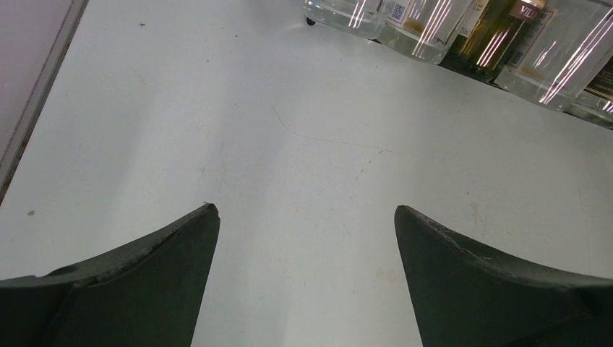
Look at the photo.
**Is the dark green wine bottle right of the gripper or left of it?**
right

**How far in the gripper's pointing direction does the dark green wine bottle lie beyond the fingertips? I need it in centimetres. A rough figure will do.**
27 cm

